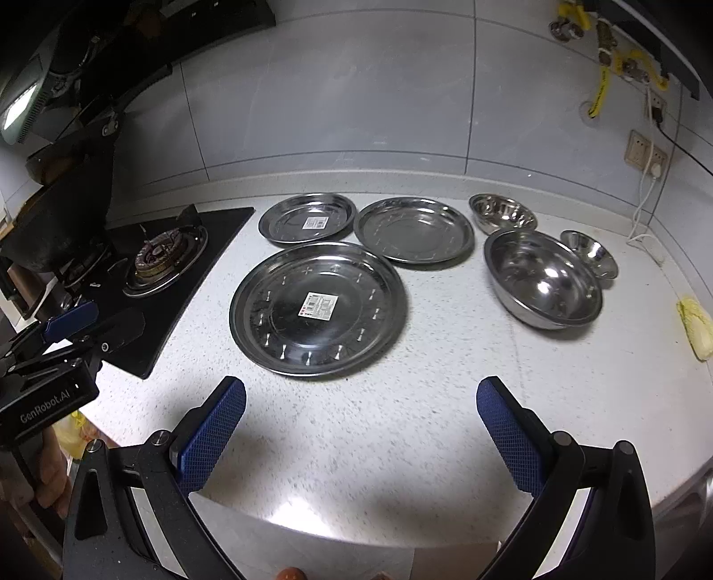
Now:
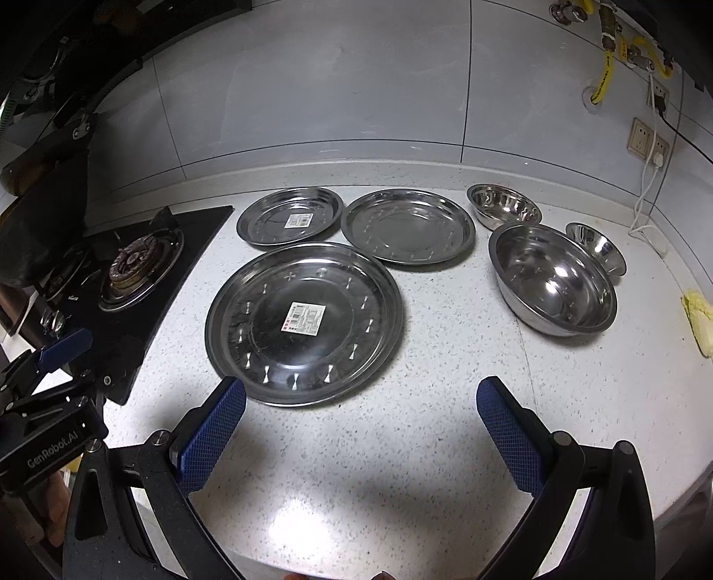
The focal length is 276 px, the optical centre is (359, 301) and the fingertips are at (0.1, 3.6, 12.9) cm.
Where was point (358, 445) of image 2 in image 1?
[361, 414]
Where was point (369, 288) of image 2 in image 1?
[377, 282]
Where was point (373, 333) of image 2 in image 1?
[379, 320]
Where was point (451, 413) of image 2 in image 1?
[445, 390]
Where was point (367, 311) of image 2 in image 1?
[374, 301]
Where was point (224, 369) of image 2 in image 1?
[246, 346]
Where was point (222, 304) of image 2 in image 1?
[245, 291]
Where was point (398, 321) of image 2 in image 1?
[401, 311]
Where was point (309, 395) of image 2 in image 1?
[320, 368]
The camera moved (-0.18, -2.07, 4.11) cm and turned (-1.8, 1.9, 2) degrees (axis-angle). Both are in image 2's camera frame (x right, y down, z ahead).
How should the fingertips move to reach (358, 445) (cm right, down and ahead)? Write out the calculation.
Same point in image 1: (361, 414)
Lens distortion: too large to triangulate
Depth ~ 20.3 cm
Right of the camera ~ -0.1 cm
Down from the camera ~ 11.8 cm
From the fingertips = (right, down, depth) - fingertips = (-0.1, 11.8, 20.3) - (0.1, 3.6, 12.9) = (-0.2, 8.2, 7.4) cm
Between the fingers? no
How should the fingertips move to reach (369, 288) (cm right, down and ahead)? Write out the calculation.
Same point in image 1: (377, 282)
Lens distortion: small
Corrected for the turn = (377, 282) rotated by (1.8, -1.9, -2) degrees = (367, 273)
Disparity in y = 273 - 288 = -15 px
Pixels from centre = 273 - 301 = -28 px
Depth = (focal length * move down - pixels from centre * move ahead) / disparity = (276 * (-2.07) - (-28) * 4.11) / (-15) = (-571.32 - (-115.08)) / (-15) = -456.24 / (-15) = 30.4 cm
Right of the camera = (x - centre x) * depth / focal length = (369 - 359) * 30.4 / 276 = 1.1 cm
Down from the camera = (y - centre y) * depth / focal length = (288 - 301) * 30.4 / 276 = -1.4 cm
From the fingertips = (right, down, depth) - fingertips = (1.1, -1.4, 30.4) - (0.1, 3.6, 12.9) = (1.0, -5.0, 17.5) cm
Between the fingers? no
